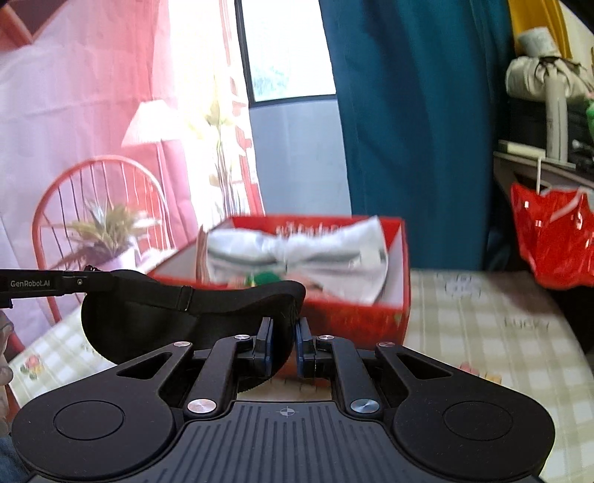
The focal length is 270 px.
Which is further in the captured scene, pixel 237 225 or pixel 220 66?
pixel 220 66

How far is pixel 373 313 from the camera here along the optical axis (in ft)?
0.716

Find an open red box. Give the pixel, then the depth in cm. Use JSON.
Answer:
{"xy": [371, 320], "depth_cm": 22.2}

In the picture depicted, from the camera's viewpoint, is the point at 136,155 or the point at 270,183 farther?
the point at 270,183

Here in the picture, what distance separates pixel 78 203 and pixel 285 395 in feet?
1.885

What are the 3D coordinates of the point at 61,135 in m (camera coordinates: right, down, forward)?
(-0.478, -0.269, 0.410)

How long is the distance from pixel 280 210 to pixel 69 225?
175.6cm

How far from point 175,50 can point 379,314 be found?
89.9 cm

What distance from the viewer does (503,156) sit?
342 mm

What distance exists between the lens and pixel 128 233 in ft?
2.066

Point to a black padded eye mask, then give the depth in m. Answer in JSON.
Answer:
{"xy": [156, 316], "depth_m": 0.179}

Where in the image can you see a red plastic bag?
(553, 238)

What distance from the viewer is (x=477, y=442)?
3.7cm

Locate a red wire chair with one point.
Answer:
(74, 208)

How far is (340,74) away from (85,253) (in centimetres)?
65.6

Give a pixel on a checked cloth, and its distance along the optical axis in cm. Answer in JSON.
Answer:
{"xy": [482, 327], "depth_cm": 32.2}

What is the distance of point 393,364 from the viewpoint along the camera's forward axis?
0.242 feet

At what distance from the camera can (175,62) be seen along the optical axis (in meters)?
0.639

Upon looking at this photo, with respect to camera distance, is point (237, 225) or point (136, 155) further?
point (136, 155)

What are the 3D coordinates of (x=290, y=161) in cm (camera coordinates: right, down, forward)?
(5.0, -73.6, 197.8)

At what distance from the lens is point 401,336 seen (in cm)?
22.0

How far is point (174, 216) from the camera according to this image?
772 mm
